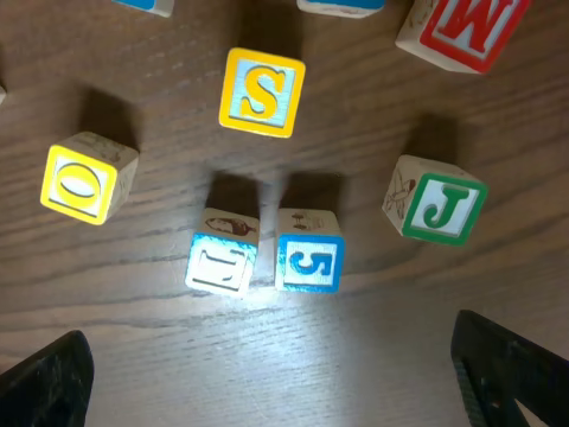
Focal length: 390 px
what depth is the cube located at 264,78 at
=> 14.7 centimetres
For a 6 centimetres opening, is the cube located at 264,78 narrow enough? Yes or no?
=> yes
